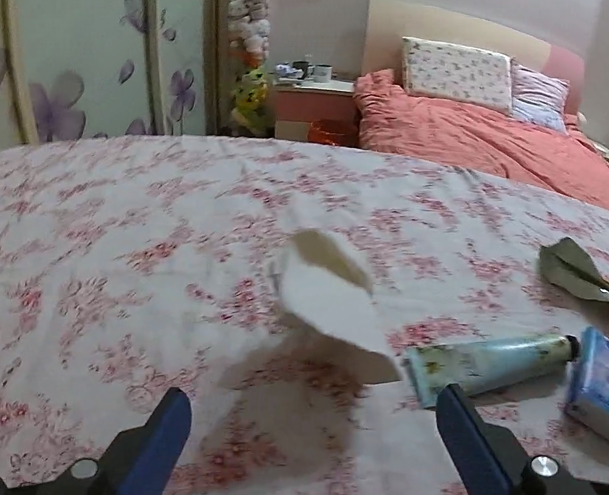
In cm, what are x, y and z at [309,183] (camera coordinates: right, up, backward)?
(0.5, 6.0, -35.1)

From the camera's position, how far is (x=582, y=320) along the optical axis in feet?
0.75

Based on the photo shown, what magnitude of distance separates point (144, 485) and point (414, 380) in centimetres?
14.9

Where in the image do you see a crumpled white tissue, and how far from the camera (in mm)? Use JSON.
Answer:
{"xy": [327, 297], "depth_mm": 149}

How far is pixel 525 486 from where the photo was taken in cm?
5.9

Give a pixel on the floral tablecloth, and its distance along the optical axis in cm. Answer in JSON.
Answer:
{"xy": [44, 266], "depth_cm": 23.8}

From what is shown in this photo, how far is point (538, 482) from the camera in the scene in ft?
0.19

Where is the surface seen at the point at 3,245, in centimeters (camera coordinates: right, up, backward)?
(-27.3, 1.4, -25.9)

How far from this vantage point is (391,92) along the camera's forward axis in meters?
1.65

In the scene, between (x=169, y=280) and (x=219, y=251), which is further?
(x=219, y=251)

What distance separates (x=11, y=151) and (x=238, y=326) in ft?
1.78

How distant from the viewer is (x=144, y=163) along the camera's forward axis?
38.0 cm

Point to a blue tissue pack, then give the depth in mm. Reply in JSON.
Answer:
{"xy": [600, 388], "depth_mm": 153}

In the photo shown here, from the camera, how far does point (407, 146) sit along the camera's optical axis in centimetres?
119.1

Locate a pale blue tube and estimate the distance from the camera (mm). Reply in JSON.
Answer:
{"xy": [493, 367], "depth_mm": 175}

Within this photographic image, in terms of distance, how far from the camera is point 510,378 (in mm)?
173

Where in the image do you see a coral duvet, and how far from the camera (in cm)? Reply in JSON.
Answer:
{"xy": [500, 139], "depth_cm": 141.3}

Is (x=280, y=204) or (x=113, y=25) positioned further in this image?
(x=113, y=25)

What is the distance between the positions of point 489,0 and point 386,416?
7.974 ft

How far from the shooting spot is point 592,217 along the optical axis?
37.9 cm

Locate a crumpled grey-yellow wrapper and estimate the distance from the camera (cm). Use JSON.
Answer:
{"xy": [590, 281], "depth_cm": 23.9}

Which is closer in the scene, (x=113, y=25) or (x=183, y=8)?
(x=113, y=25)

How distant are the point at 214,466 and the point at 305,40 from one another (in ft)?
7.36
